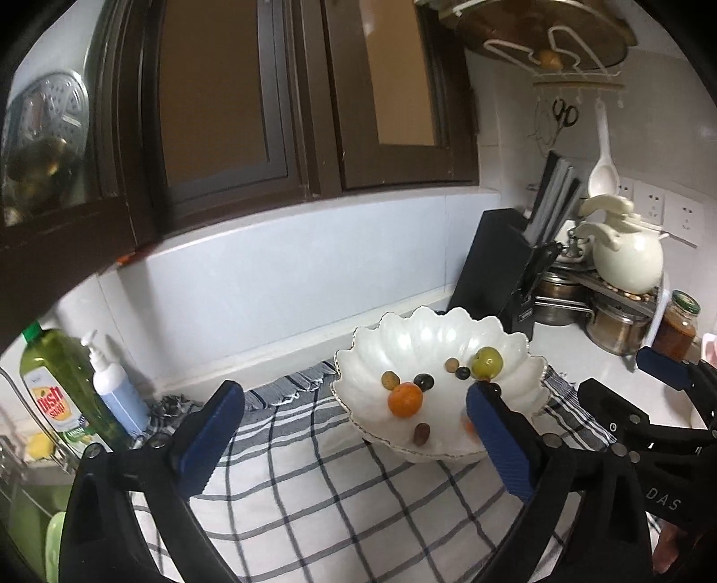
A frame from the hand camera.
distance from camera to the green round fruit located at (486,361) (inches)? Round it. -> Depth: 14 inches.
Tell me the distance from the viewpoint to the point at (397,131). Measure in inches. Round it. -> The depth is 18 inches.
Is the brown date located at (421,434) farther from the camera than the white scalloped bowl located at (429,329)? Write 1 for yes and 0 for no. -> 0
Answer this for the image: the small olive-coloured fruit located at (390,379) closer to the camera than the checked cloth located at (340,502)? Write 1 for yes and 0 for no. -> 0
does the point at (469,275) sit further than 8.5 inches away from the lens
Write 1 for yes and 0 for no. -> 1
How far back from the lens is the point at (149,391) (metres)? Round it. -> Looks like 0.34 metres.
